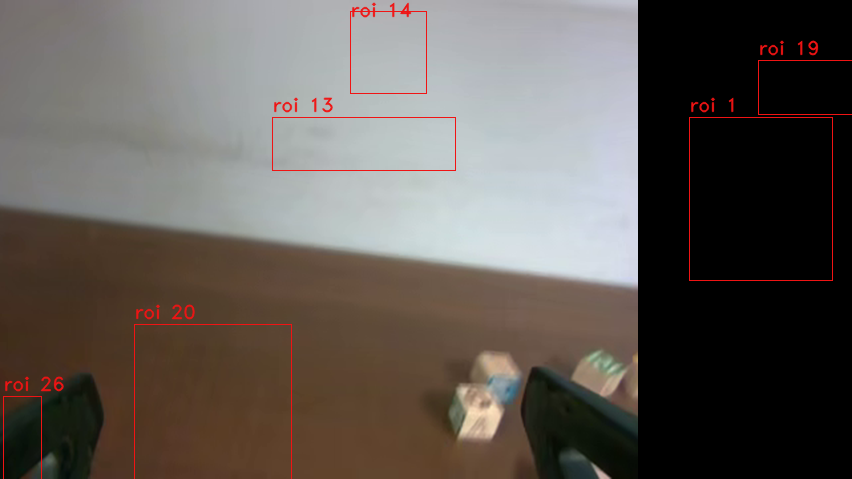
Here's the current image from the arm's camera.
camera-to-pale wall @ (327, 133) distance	23.1 in
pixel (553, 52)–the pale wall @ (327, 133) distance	11.6 in
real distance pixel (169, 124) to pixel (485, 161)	17.2 in
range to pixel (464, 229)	25.1 in
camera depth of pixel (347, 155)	23.5 in
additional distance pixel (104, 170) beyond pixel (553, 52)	3.7 in
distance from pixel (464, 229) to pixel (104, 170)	21.0 in
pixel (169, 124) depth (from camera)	23.3 in
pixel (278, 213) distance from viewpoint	25.2 in
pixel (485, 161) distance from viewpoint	23.3 in
